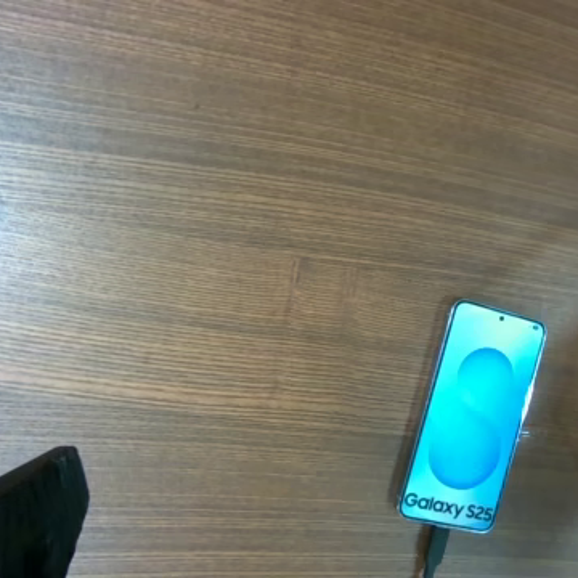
Please estimate the fingertips' distance from the phone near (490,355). [cm]
approximately 26.4 centimeters
